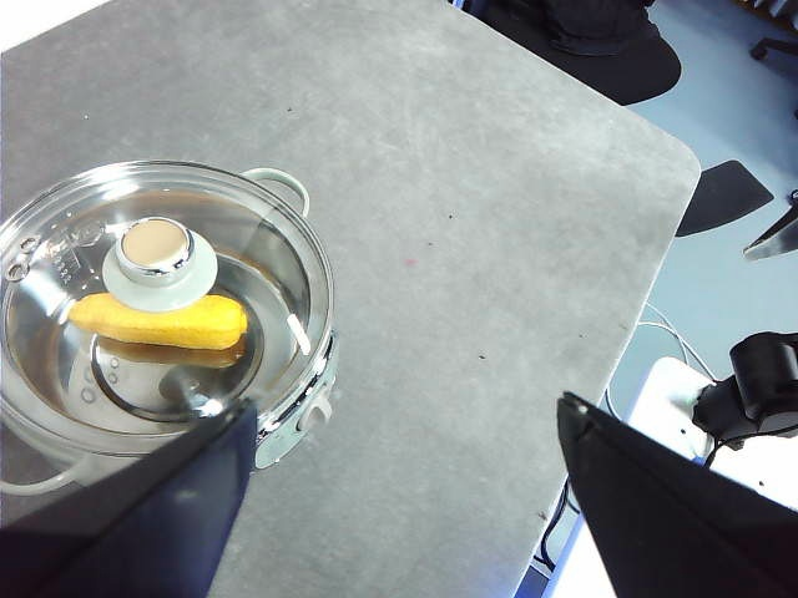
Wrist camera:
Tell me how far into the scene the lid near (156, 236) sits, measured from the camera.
14.3 inches
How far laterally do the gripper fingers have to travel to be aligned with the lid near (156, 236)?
6.3 inches to the left
